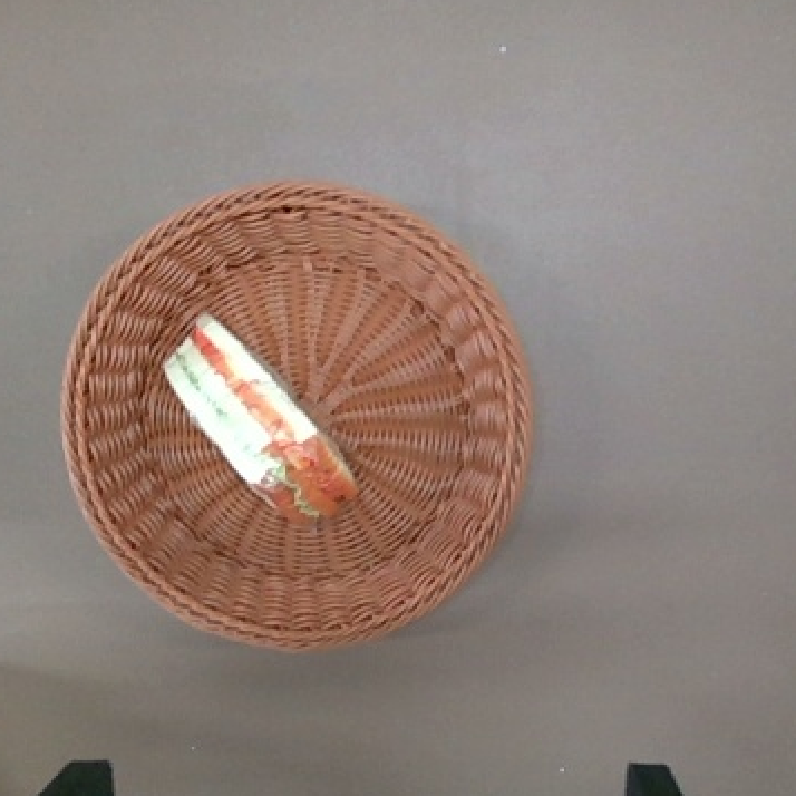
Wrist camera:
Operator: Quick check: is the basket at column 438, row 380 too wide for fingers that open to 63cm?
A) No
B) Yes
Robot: A
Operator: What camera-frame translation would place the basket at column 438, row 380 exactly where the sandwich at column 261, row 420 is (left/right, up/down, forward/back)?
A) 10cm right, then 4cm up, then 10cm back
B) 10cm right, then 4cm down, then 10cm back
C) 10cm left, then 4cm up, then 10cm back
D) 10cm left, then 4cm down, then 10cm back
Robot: D
